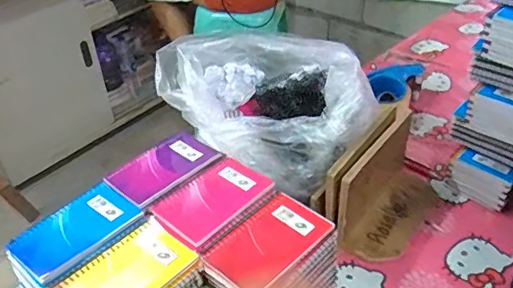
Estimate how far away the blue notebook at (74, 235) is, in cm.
57.4
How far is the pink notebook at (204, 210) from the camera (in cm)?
60.3
